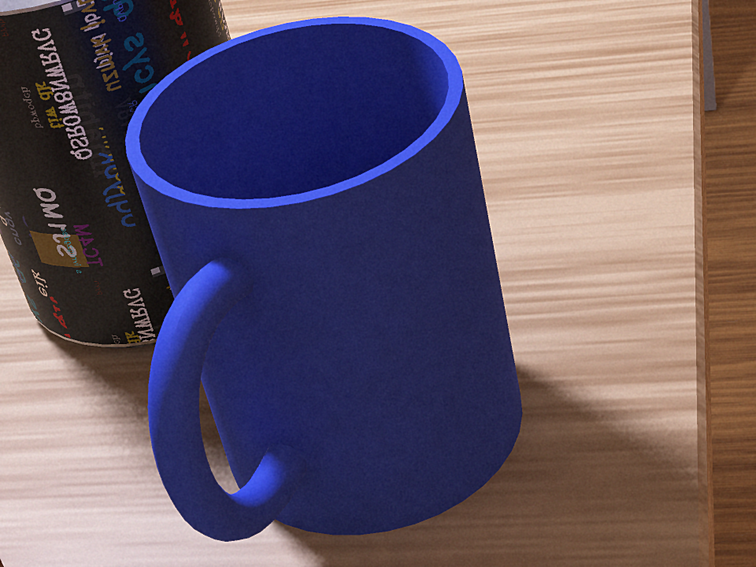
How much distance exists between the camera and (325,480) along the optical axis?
38.0cm

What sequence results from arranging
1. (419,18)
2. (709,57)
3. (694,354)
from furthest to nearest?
(709,57) > (419,18) > (694,354)

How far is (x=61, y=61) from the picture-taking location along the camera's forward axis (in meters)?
0.401

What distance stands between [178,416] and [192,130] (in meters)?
0.084

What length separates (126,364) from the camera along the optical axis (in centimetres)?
45.5

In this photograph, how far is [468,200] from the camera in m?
0.360

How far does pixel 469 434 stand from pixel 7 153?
0.135 meters

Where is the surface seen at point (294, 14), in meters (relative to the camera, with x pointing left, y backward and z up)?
(0.029, -0.590, 0.093)

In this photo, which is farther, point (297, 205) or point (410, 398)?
point (410, 398)

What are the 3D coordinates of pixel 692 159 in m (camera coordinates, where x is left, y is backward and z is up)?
(-0.088, -0.480, 0.035)

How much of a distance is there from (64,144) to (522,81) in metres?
0.168

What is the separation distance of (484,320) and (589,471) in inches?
1.79

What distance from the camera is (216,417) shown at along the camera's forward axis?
39.4cm

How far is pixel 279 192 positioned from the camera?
1.354ft

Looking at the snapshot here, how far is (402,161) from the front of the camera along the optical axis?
33.7 cm

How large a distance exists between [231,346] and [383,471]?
4.5cm

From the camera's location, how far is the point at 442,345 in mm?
366

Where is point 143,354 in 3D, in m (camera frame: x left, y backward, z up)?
(0.062, -0.457, -0.019)

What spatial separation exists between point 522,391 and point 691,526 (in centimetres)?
6.1

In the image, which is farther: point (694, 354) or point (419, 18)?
point (419, 18)

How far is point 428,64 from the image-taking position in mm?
375

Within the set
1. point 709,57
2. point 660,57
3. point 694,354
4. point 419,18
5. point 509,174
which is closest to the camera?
point 694,354

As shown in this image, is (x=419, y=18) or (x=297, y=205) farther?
(x=419, y=18)
